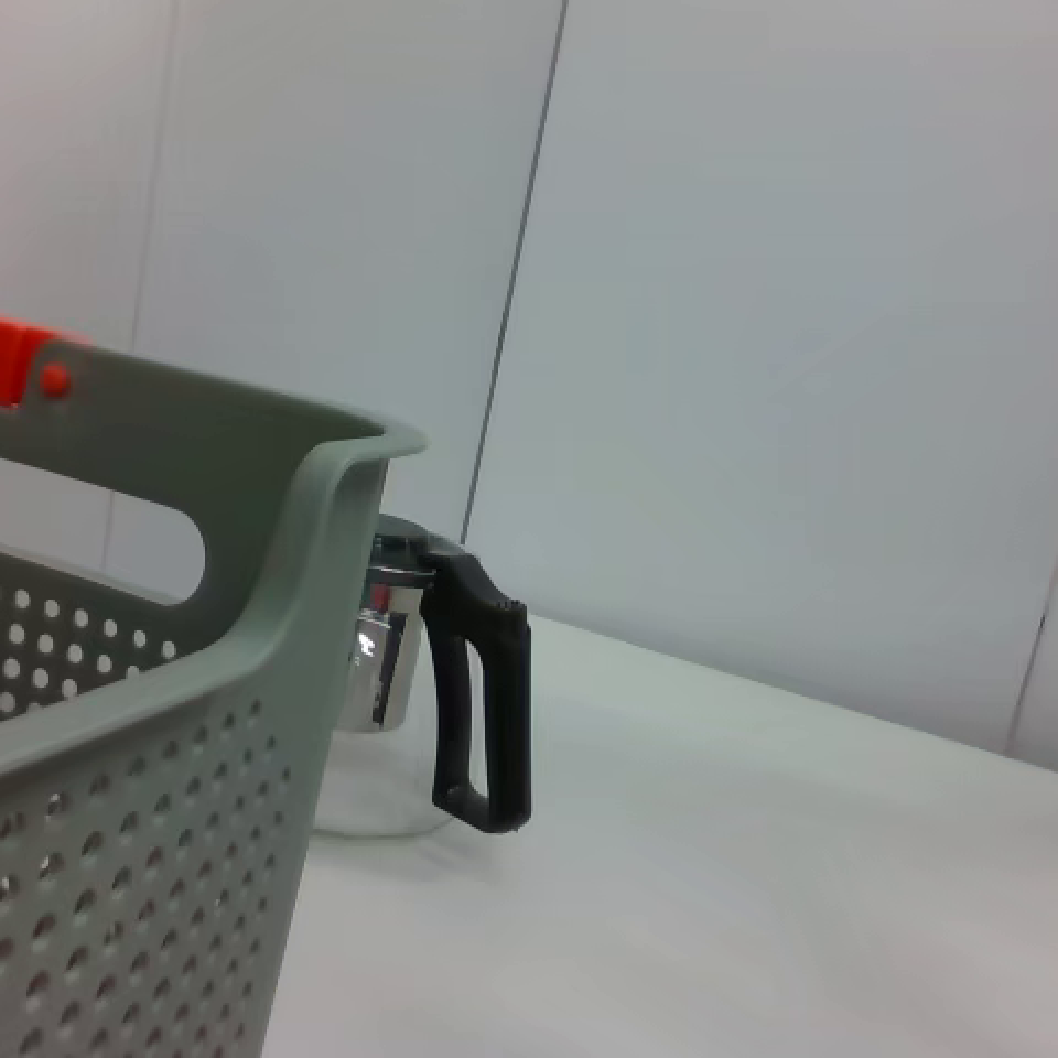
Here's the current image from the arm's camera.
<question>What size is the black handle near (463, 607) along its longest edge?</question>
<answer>10.8 centimetres</answer>
